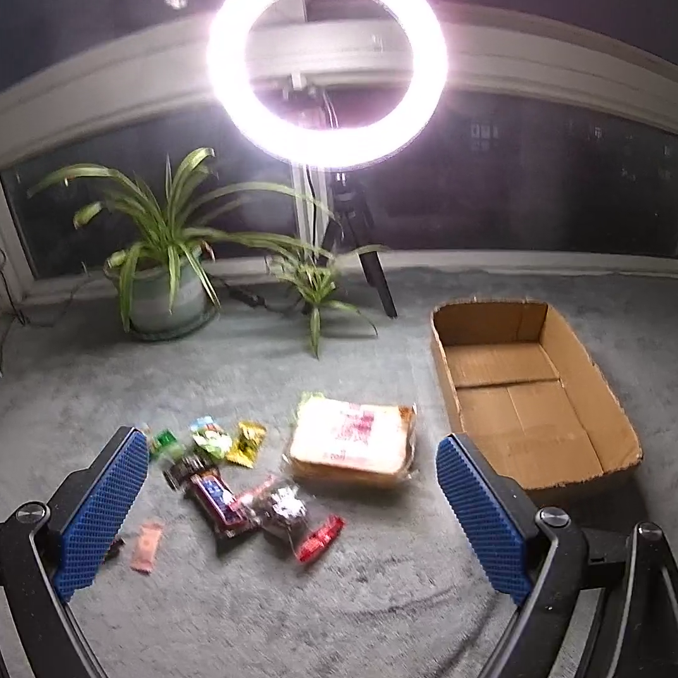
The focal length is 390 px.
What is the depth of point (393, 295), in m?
0.59
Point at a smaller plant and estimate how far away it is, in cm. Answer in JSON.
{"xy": [313, 279], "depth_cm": 49.0}
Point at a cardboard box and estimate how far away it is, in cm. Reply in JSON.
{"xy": [524, 388], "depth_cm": 38.4}
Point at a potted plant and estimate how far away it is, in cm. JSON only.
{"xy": [159, 276], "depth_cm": 49.0}
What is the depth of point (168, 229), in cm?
50.9
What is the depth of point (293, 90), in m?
0.46
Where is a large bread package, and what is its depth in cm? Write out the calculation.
Pixel: (341, 439)
Endpoints: (292, 435), (414, 447)
Size in pixels = sqrt((414 - 292)**2 + (447 - 435)**2) = 123 px
Physical size ~ 11.1 cm
Distance from the camera = focal length * physical size / size in pixels = 390 * 11.1 / 123 = 35.2 cm
